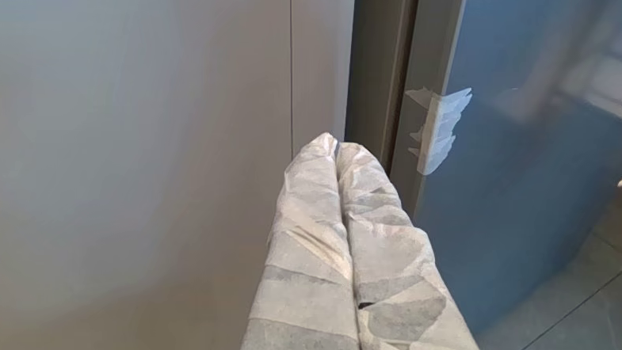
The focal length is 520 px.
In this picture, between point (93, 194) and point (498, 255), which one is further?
point (498, 255)

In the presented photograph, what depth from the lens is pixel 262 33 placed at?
1.307ft

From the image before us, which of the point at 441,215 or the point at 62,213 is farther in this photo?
the point at 441,215

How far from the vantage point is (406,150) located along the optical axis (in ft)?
1.726

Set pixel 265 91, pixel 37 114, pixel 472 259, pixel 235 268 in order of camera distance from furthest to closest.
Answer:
pixel 472 259 > pixel 235 268 > pixel 265 91 > pixel 37 114

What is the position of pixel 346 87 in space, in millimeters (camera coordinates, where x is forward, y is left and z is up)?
(505, -34, 85)

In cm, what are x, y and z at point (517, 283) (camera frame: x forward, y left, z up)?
(98.7, -39.4, -20.7)

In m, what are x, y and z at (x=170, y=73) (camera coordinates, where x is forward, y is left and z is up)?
(0.366, 0.101, 0.073)

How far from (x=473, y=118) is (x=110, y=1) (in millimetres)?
350

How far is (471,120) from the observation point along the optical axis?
0.513 m

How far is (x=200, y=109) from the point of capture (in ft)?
1.318

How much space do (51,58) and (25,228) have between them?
0.438 feet

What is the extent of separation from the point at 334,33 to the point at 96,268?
289 millimetres

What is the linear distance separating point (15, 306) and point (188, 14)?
0.888ft

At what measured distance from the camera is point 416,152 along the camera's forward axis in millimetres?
513

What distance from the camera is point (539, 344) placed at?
106.0cm

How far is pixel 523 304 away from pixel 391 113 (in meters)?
0.793

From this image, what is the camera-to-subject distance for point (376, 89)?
0.509 meters

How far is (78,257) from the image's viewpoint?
410 millimetres

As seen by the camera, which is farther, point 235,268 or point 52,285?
point 235,268

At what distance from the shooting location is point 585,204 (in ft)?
3.093

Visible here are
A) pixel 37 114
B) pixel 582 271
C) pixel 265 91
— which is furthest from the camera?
pixel 582 271

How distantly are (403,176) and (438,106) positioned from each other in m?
0.107
